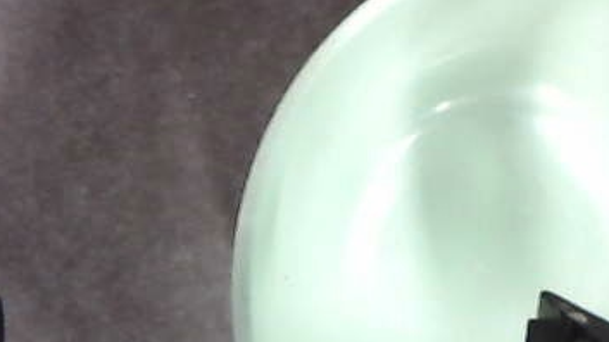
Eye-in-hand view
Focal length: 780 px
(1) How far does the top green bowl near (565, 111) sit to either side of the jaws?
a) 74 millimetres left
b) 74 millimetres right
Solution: b
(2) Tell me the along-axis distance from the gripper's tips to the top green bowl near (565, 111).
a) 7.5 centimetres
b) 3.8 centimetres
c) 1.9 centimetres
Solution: a
